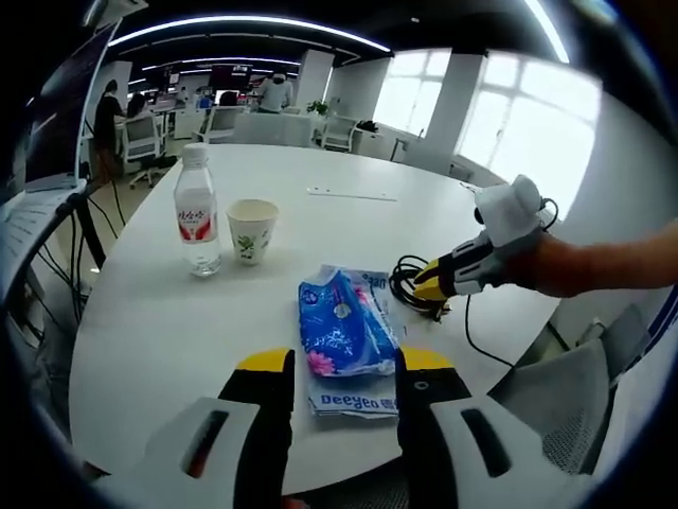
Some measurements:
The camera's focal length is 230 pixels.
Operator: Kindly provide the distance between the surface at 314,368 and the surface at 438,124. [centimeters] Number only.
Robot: 358.9
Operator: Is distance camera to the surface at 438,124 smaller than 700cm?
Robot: yes
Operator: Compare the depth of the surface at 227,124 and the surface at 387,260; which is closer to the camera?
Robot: surface at 387,260
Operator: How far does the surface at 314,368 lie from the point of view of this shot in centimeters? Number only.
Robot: 19.0
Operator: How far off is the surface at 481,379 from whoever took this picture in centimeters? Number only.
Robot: 23.5
